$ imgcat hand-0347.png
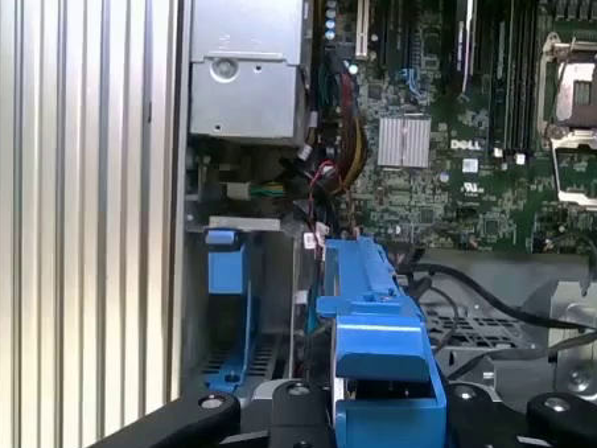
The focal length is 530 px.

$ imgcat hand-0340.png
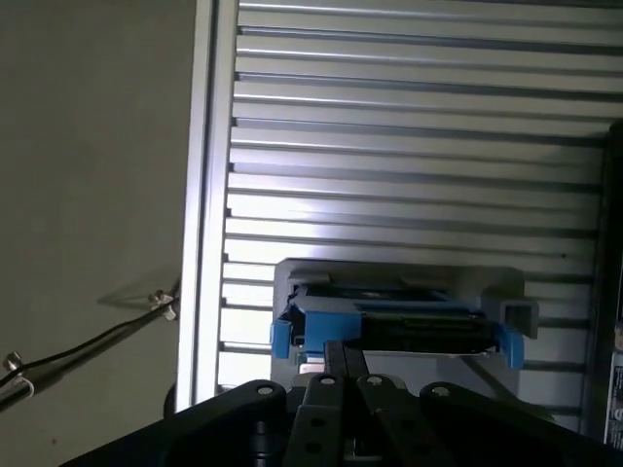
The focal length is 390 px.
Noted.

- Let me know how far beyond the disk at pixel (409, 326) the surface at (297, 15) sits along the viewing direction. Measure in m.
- The gap is 0.150 meters.
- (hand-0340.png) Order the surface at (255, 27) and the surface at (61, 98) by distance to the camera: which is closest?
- The surface at (255, 27).
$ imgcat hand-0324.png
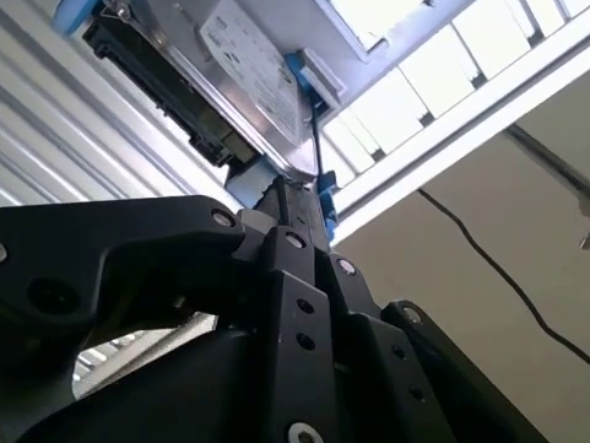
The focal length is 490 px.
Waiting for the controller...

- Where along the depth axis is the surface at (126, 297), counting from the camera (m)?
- The depth is 0.094 meters.
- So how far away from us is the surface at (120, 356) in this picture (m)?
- It's about 0.433 meters away.
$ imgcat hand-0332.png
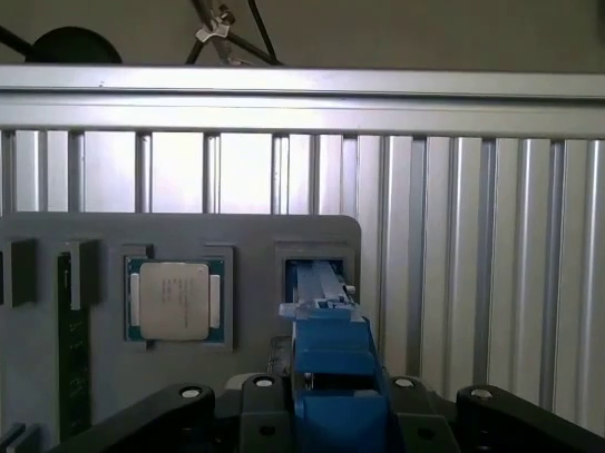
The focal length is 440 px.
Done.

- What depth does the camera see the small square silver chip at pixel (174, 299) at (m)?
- Somewhere near 0.232 meters.
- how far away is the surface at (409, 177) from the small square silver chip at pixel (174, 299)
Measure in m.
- My estimate is 0.148 meters.
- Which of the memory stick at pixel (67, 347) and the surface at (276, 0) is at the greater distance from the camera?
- The surface at (276, 0) lies farther out.
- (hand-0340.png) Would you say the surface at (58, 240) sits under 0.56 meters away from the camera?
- no
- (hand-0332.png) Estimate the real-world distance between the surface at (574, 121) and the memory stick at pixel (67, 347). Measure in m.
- About 0.311 meters apart.
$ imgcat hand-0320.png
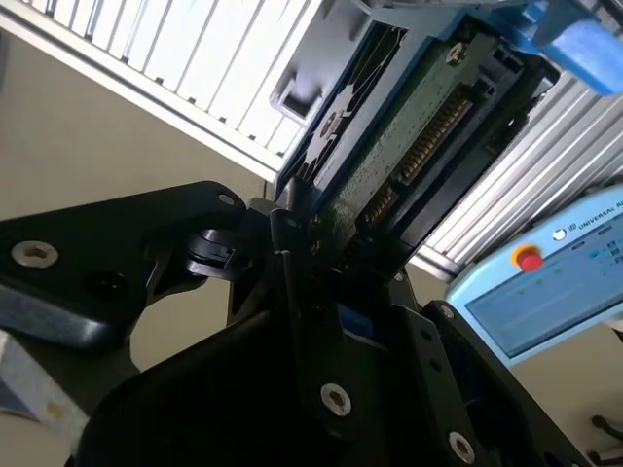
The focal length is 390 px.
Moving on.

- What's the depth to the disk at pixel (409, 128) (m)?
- Approximately 0.106 meters.
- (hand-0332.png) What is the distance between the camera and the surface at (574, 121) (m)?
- The camera is 0.261 meters from the surface at (574, 121).
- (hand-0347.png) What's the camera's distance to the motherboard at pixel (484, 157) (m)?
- I'd estimate 0.459 meters.
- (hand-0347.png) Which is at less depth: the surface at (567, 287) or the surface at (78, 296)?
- That's the surface at (567, 287).
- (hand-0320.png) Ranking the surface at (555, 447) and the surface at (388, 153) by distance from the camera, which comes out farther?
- The surface at (388, 153), it's more distant.
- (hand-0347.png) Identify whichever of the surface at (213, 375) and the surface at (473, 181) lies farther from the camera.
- The surface at (473, 181), I'd say.
